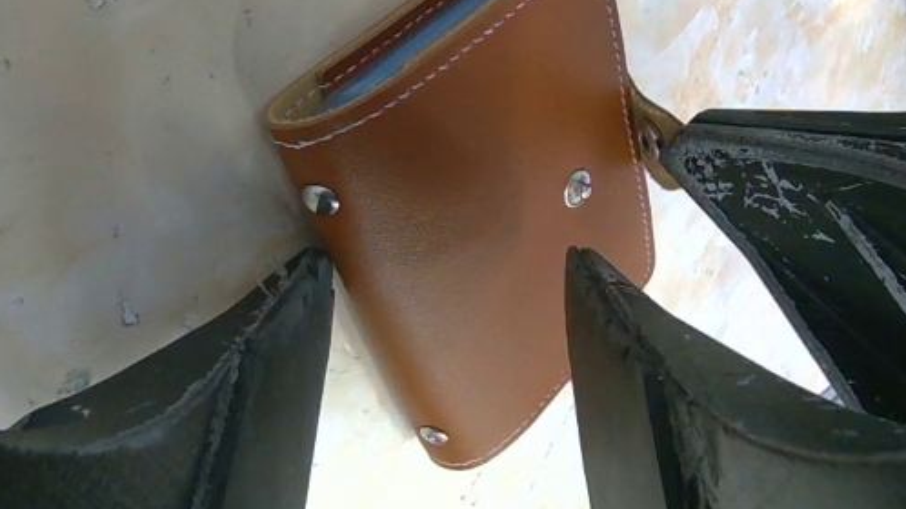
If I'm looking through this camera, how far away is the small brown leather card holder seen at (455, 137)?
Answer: 14.4 centimeters
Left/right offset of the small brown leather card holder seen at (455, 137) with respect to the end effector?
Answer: 0.2 centimeters to the right
